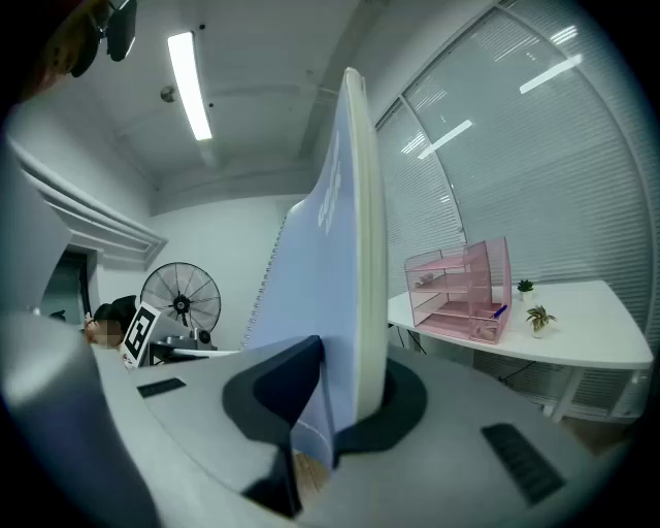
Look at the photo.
In this picture, how far from the camera is point [286, 177], in metres?
Answer: 2.59
Is it point [299, 170] or point [196, 213] that's closer to the camera?
Answer: point [196, 213]
Find the depth of point [196, 243]. Report lengths in metres.
Answer: 1.99
Check which of point [205, 246] and point [404, 180] is farther from the camera.
Answer: point [205, 246]
Tell me if point [401, 237] is beyond 2 m from the camera.
Answer: no
